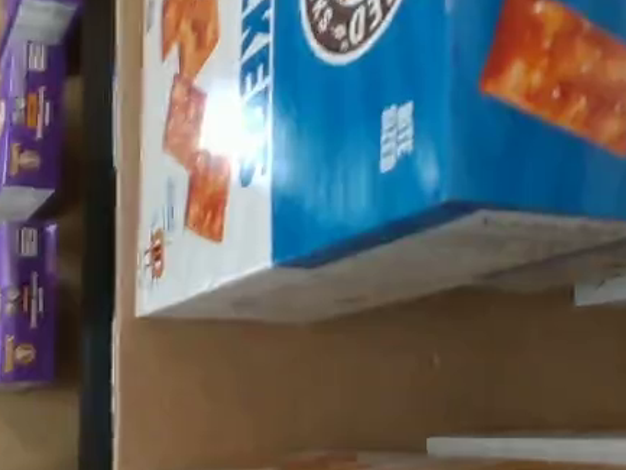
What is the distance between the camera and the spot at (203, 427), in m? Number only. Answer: 0.346
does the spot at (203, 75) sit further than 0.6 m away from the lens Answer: no
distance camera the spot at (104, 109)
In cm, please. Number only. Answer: 38.6
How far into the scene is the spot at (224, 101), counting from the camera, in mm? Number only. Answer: 267
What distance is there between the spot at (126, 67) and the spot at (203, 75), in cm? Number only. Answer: 8.6
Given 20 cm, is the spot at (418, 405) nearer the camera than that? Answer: no
